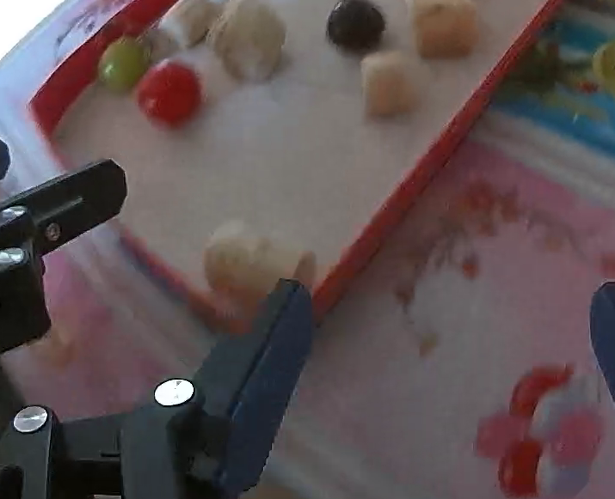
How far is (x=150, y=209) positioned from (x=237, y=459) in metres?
0.168

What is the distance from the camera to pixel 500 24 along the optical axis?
223 mm

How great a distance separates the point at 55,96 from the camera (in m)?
0.262

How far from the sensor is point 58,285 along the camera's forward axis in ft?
0.749

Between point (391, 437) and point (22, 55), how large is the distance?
0.336 meters

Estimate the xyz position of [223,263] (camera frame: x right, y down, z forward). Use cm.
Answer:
(-2.9, 0.5, 17.8)

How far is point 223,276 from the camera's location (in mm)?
178

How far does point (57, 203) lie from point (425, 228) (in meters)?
0.128

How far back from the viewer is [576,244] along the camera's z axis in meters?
0.173

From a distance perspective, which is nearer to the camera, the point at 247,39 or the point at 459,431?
the point at 459,431

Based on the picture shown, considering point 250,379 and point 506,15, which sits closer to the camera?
point 250,379

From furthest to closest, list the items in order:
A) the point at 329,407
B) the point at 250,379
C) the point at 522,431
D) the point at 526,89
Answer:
1. the point at 526,89
2. the point at 329,407
3. the point at 522,431
4. the point at 250,379

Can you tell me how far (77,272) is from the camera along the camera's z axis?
22.8 centimetres

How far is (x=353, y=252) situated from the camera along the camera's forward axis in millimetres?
165

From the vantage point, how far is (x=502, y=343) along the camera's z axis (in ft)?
0.548

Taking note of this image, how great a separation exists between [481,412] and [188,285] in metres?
0.104

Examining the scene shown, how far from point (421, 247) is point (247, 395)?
0.119 m

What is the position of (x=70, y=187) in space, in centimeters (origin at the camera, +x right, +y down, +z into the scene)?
(-7.1, -1.5, 14.6)

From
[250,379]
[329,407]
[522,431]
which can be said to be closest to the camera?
[250,379]

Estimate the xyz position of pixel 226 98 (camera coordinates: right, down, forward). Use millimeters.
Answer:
(-41, -70, 246)

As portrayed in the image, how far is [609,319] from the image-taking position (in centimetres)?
9.5

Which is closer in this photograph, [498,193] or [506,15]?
[498,193]

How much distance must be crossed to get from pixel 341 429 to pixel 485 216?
0.307ft
